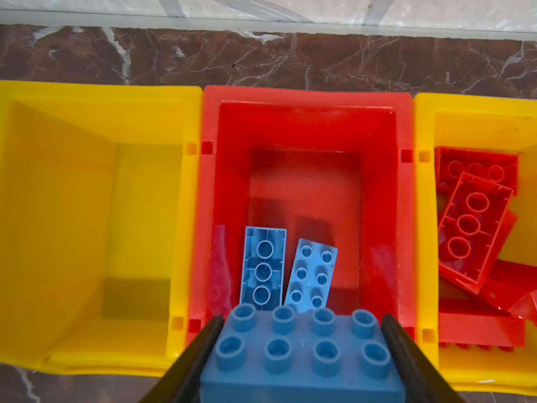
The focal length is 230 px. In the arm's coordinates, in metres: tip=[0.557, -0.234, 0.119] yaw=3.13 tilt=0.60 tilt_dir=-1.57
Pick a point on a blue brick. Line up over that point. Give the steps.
Blue brick: at (277, 358)
Going straight down, the gripper lands at: (299, 331)
Gap right in the picture ≈ -0.006 m
Gap up in the picture ≈ 0.006 m, ignoring height (the point only appears below the landing spot because of the viewpoint)
Picture right, in the arm's axes = (cos(yaw), sin(yaw)) = (cos(3.13), sin(3.13)) = (-1.000, 0.012)
Picture up, in the arm's axes = (-sin(yaw), cos(yaw)) = (-0.012, -1.000)
Move = gap right × picture right + gap up × picture up = -0.006 × (-1.000, 0.012) + 0.006 × (-0.012, -1.000) = (0.006, -0.006) m
Goal = tip + move = (0.557, -0.234) + (0.006, -0.006) = (0.563, -0.240) m
Distance to move = √(0.006² + (-0.006)²) = 0.008 m
Lined up already (within 0.02 m)? 0.008 < 0.02, so yes
